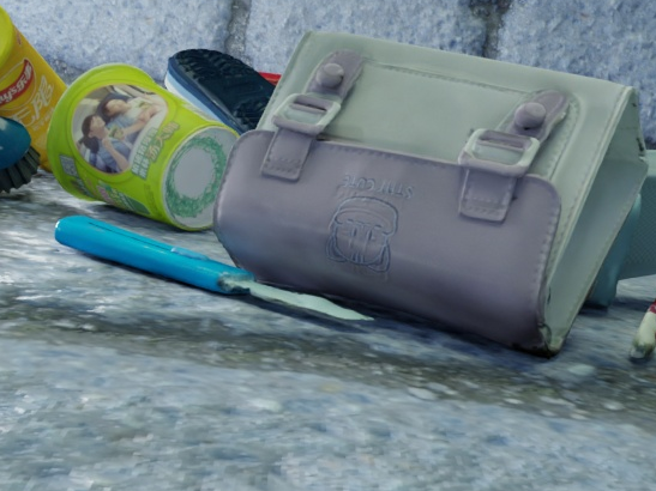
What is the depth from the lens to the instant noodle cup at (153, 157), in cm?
81.4
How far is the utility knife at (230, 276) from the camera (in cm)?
61.1
